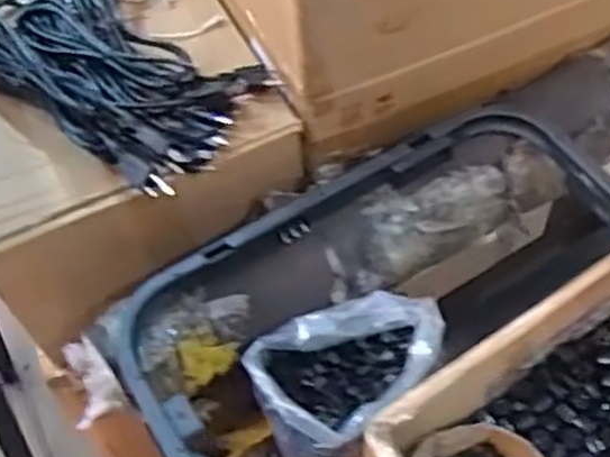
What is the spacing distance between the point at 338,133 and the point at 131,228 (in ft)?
0.78

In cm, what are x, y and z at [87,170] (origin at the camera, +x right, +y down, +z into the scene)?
(-21.7, -5.7, 84.6)

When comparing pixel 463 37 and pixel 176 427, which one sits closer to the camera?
pixel 176 427

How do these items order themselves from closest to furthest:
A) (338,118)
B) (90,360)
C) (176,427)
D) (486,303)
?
(176,427) < (90,360) < (338,118) < (486,303)

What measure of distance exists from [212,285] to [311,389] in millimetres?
139

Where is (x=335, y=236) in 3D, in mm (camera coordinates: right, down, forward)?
(31, 8, 824)

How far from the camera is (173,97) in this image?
86.3 centimetres

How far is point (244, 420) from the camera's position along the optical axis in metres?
0.92

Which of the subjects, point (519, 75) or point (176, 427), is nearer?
point (176, 427)

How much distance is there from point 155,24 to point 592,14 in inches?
19.20

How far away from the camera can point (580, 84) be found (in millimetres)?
942

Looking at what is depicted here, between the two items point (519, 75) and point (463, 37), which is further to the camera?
point (519, 75)

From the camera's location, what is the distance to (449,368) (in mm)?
728

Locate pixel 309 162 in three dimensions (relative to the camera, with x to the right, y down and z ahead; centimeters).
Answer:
(0.6, -7.1, 88.8)

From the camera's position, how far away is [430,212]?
0.84 m

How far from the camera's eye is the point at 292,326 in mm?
794

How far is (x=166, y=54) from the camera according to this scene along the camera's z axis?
90.4 centimetres

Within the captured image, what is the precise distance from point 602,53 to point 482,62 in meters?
0.17

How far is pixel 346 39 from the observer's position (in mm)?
781

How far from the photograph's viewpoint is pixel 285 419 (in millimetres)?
754

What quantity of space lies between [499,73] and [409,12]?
0.18 metres

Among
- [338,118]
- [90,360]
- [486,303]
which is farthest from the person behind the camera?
[486,303]
